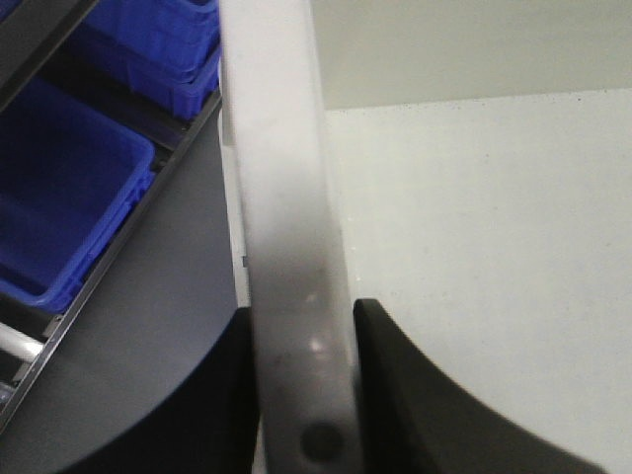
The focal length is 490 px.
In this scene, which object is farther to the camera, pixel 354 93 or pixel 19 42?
pixel 19 42

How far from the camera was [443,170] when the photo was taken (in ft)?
1.04

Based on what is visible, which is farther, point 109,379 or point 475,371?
point 109,379

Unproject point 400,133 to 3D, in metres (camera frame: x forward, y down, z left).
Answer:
(0.320, -0.052, -0.063)

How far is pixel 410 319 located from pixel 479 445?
0.23 meters

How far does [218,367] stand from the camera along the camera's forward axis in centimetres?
7.3

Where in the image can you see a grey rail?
[127,226]

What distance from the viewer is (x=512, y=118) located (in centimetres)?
33.1

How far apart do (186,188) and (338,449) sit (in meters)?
1.03

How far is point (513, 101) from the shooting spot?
1.091ft

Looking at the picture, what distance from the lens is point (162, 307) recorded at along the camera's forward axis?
1068 mm

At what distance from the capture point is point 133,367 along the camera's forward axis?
1.03 meters

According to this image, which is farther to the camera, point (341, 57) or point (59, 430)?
point (59, 430)

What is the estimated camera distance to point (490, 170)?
319 millimetres

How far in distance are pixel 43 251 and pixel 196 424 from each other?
1.05 metres

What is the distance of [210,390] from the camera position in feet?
0.26

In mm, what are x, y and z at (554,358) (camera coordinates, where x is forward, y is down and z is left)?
(292, 87, -148)

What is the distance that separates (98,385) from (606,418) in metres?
0.92
